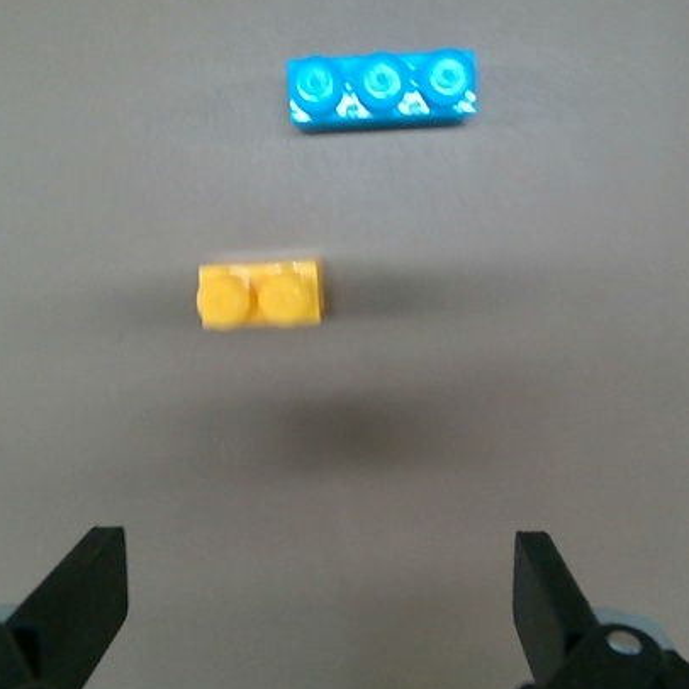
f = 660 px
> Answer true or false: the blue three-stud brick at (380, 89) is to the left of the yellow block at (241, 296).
false
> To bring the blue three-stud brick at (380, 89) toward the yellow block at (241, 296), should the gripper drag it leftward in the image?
yes
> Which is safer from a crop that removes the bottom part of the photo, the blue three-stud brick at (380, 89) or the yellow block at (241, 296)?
the blue three-stud brick
